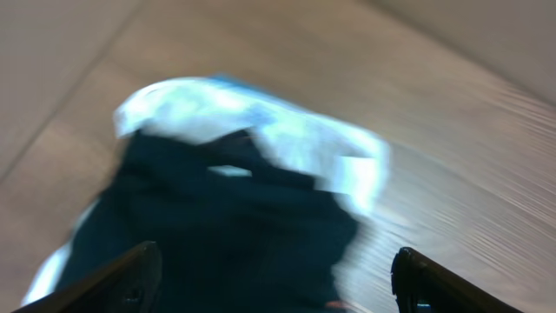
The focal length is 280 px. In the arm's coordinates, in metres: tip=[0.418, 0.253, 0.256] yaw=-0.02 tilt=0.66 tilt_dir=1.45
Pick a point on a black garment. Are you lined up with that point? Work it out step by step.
Black garment: at (252, 234)
Where the gripper would land if lowered straight down: (262, 229)
Error right in the image ~ -0.010 m
Error up in the image ~ -0.005 m
Image right, in the arm's axes = (cos(yaw), sin(yaw)) = (cos(-0.02), sin(-0.02)) = (1.000, -0.020)
Image up, in the arm's axes = (-sin(yaw), cos(yaw)) = (0.020, 1.000)
Move = error right * image right + error up * image up = -0.010 * (1.000, -0.020) + (-0.005) * (0.020, 1.000) = (-0.010, -0.005) m
New position = tip + move = (0.418, 0.253) + (-0.010, -0.005) = (0.408, 0.248) m
Distance to move = sqrt((-0.010)**2 + (-0.005)**2) = 0.011 m
Lined up (within 0.02 m)? 0.011 < 0.02, so yes
